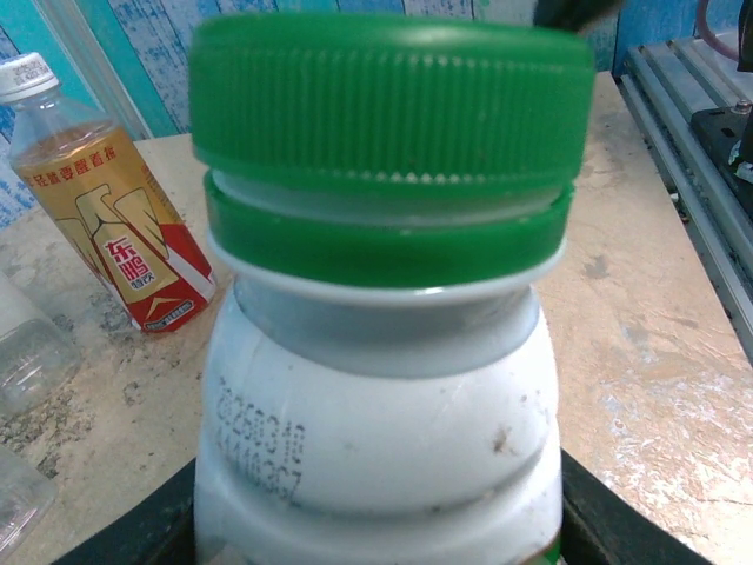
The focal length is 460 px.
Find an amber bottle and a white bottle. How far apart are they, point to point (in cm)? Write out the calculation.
Amber bottle: at (113, 225), depth ≈ 28.1 cm
White bottle: at (378, 446), depth ≈ 4.2 cm
Gap across the image ≈ 17.1 cm
Depth gap = 28.1 - 4.2 = 23.9 cm
Distance = √(gap across the image² + depth gap²) = √(17.1² + 23.9²) = 29.4 cm
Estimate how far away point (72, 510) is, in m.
0.244
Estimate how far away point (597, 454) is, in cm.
20.5
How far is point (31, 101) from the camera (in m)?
0.248
